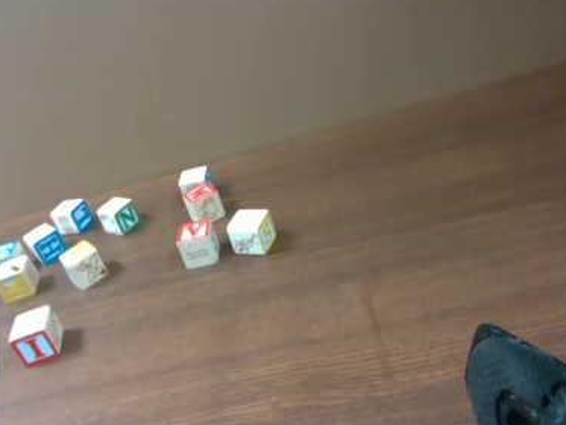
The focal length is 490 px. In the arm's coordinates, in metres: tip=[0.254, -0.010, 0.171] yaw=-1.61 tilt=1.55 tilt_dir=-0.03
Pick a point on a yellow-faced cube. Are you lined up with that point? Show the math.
Yellow-faced cube: pixel (17, 275)
Where the gripper would land, going straight down: below the image
Gap right in the image ~ -0.264 m
Gap up in the image ~ 0.310 m
Image right, in the arm's axes = (cos(yaw), sin(yaw)) = (cos(-1.61), sin(-1.61)) = (-0.039, -0.999)
Image up, in the arm's axes = (-sin(yaw), cos(yaw)) = (0.999, -0.039)
Move = gap right * image right + gap up * image up = -0.264 * (-0.039, -0.999) + 0.310 * (0.999, -0.039) = (0.320, 0.252) m
Target = tip + move = (0.254, -0.010) + (0.320, 0.252) = (0.574, 0.242) m
Length of the move = sqrt(0.320**2 + 0.252**2) = 0.407 m
Lined up (within 0.02 m)? 0.407 >= 0.02, so no
